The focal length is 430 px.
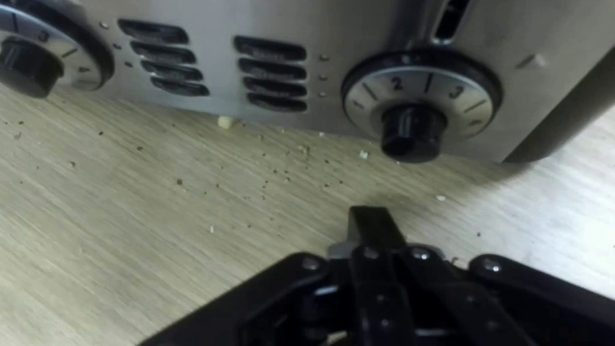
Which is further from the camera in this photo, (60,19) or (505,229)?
(505,229)

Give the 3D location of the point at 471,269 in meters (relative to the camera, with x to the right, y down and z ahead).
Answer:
(0.046, 0.027, 0.123)

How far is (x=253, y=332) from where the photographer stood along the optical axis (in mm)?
95

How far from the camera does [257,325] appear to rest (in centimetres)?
9.6

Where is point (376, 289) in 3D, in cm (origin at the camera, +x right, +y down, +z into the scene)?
(1.6, 2.7, 10.1)

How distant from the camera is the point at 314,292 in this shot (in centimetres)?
11.5

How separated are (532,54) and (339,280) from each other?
8.0 centimetres

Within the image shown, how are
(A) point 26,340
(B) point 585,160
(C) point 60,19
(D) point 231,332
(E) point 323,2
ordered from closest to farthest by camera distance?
(D) point 231,332
(E) point 323,2
(C) point 60,19
(A) point 26,340
(B) point 585,160

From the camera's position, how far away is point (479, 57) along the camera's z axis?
121 millimetres

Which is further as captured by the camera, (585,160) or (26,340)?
(585,160)

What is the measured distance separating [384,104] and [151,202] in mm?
109

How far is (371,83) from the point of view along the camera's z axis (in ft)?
0.438

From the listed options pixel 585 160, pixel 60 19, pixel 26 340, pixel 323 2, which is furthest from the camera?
pixel 585 160

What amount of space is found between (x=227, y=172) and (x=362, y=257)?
8.7 cm

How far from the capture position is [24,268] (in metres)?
0.175

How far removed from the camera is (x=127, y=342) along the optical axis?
16.5 centimetres

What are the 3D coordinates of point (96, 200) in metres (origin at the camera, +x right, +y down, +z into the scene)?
(-0.093, 0.012, 0.187)

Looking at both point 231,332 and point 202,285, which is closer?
point 231,332

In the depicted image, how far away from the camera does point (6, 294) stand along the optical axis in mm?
171

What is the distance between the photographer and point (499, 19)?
108 mm

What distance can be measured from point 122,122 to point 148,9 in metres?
0.084

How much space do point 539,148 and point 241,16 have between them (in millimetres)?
114
